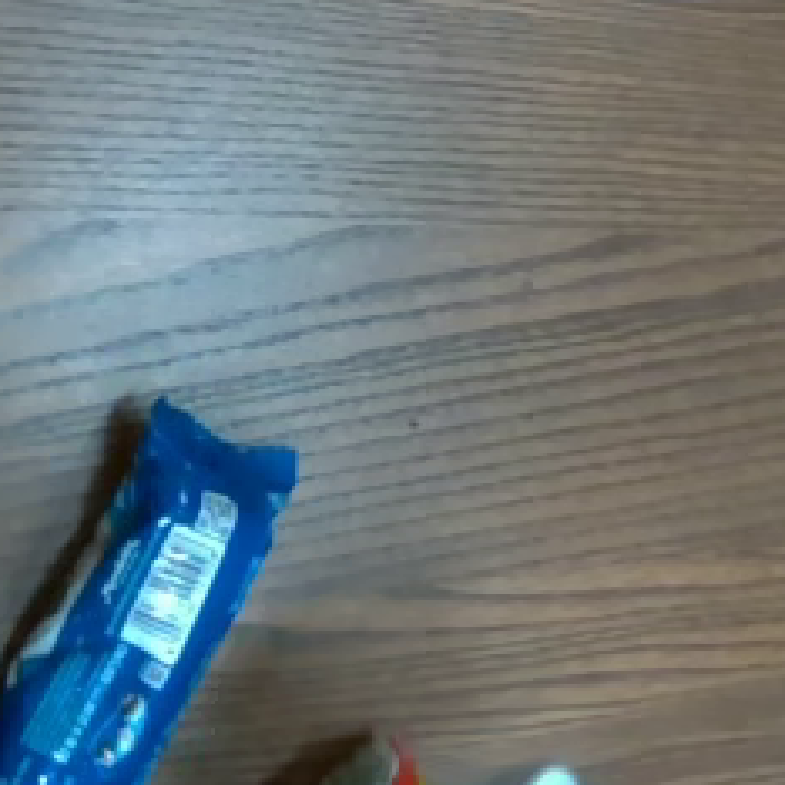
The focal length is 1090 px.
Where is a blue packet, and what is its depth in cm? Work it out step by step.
Position in the image: (109, 665)
Edges: (9, 689), (152, 761)
Size in pixels = √((152 − 9)² + (761 − 689)²) = 160 px
Actual size ≈ 4.4 cm
Depth = focal length × actual size ÷ size in pixels = 1090 × 4.4 ÷ 160 = 30.0 cm
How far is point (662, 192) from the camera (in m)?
0.396
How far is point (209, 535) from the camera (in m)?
0.296
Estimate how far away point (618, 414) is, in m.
0.395
